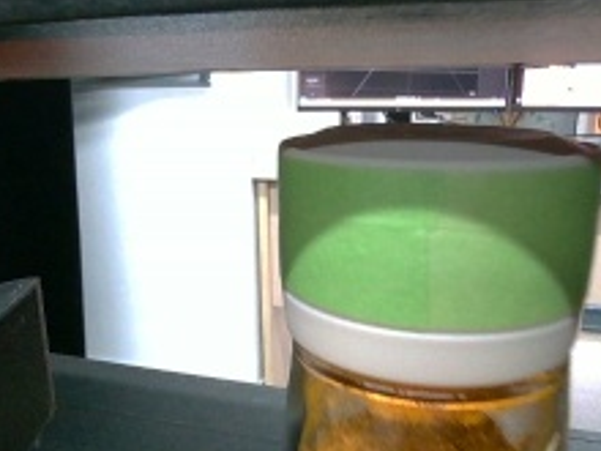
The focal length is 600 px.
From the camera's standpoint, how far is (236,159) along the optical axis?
4.687 ft

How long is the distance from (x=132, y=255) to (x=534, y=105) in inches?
42.48

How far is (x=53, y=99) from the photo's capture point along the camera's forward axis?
4.831 ft

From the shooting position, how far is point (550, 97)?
137.8 cm

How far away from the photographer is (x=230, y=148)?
1428 mm

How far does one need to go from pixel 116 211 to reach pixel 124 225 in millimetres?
43

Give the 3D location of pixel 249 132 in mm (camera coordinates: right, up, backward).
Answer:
(-119, 216, -1404)

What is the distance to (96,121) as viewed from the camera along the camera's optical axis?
5.080ft

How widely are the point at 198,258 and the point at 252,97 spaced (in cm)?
43.3

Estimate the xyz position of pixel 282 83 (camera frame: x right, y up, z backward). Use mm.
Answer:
(-45, 349, -1488)

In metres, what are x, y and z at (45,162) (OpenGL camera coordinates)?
(-0.644, 0.158, -1.488)

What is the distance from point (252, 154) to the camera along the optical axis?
1411 millimetres

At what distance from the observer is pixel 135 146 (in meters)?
1.524

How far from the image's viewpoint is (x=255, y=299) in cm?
149.4

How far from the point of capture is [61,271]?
60.13 inches

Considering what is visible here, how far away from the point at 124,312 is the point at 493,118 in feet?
3.636

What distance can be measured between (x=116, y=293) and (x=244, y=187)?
53.6 centimetres

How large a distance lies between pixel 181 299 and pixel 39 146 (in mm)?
529
